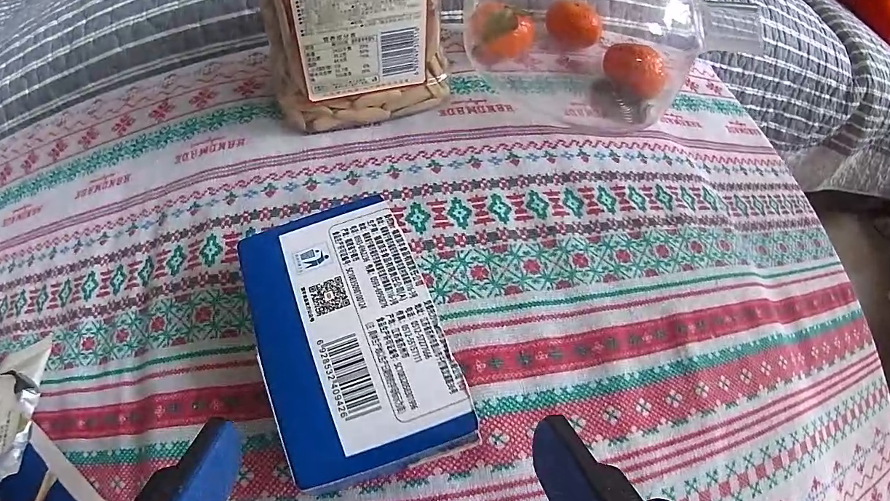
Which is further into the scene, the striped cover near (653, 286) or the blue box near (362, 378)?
striped cover
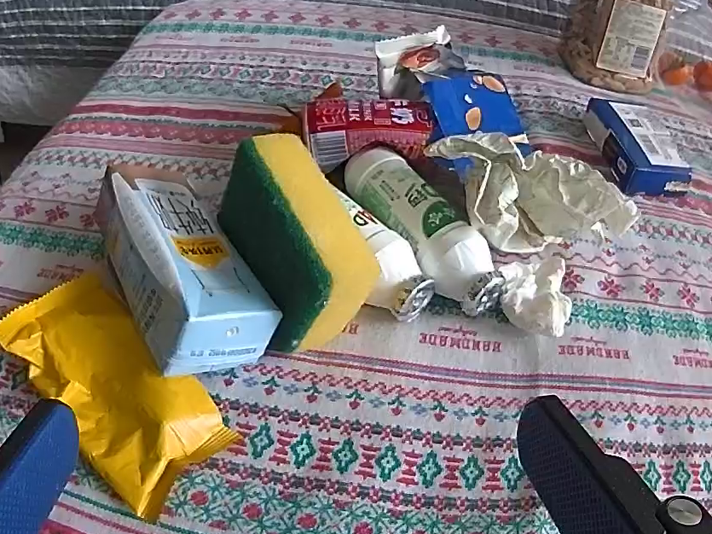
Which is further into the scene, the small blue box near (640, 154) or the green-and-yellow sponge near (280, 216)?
small blue box
